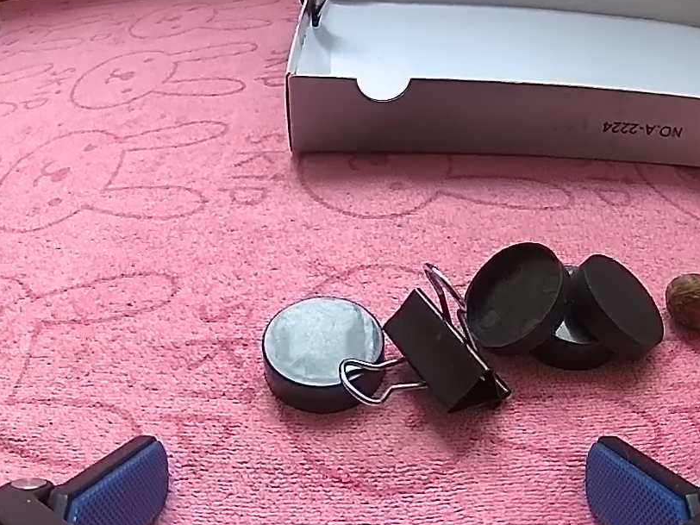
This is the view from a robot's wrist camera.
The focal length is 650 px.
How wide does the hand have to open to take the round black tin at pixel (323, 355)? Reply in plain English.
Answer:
The real width of the round black tin at pixel (323, 355) is roughly 32 mm.
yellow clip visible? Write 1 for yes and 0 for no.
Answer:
0
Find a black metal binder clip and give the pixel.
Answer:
(444, 351)
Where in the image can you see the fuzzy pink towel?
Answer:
(40, 230)
